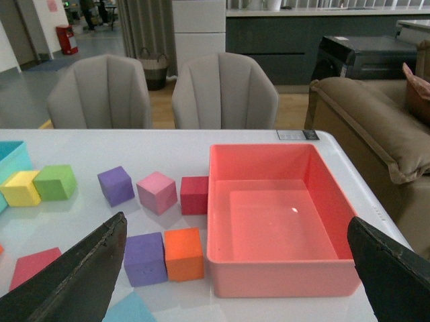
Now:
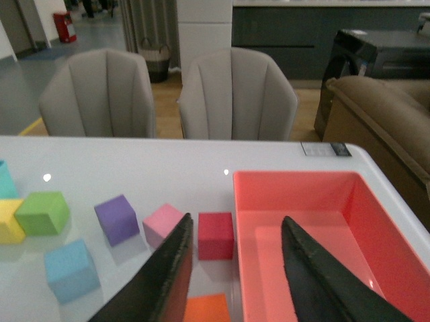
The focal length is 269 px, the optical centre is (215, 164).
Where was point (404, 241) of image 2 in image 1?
[338, 187]
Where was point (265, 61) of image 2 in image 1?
[249, 63]
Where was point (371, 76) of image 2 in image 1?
[351, 77]
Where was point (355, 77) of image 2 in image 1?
[336, 78]
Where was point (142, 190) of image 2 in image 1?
[137, 167]
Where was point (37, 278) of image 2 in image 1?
[52, 228]
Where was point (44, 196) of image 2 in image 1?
[56, 168]
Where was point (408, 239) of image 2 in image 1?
[356, 198]
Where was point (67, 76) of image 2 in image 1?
[72, 78]
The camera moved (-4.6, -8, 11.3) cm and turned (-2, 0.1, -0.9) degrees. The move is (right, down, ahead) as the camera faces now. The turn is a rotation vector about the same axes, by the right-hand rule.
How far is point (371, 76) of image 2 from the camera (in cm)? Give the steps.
In image 1: (351, 77)
Lens distortion: small
Corrected for the turn = (351, 77) rotated by (2, -0.1, 0.9) degrees = (353, 69)
Shift in x = 353 - 371 = -18 px
Pixels from centre = 353 - 215 = 138 px
Depth = (focal length * move right - pixels from centre * move ahead) / shift = (269 * (-4.6) - 138 * 11.3) / (-18) = (-1237.4 - 1559.4) / (-18) = -2796.8 / (-18) = 155.4 cm
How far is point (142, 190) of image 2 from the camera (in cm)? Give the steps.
In image 1: (137, 167)
Lens distortion: small
Corrected for the turn = (137, 167) rotated by (2, -0.1, 0.9) degrees = (137, 156)
Shift in y = 156 - 190 = -34 px
Pixels from centre = 156 - 164 = -8 px
Depth = (focal length * move down - pixels from centre * move ahead) / shift = (269 * (-8) - (-8) * 11.3) / (-34) = (-2152 - (-90.4)) / (-34) = -2061.6 / (-34) = 60.6 cm
